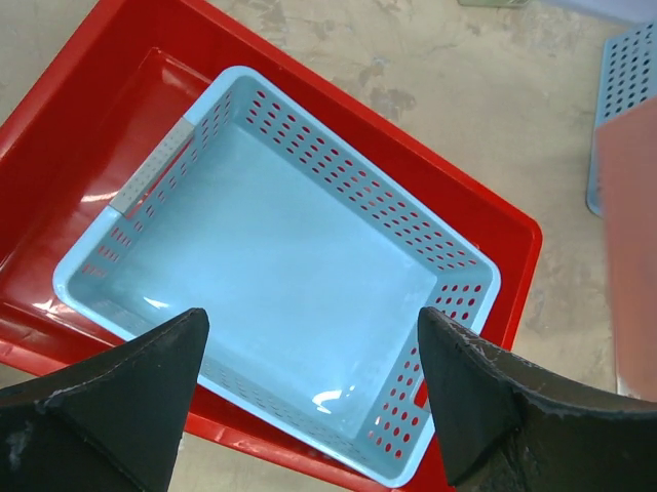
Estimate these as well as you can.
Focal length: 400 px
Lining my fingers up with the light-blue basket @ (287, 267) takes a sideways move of 3.5 centimetres to the left.
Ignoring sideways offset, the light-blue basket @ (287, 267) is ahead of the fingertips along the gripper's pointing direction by 16.7 centimetres.
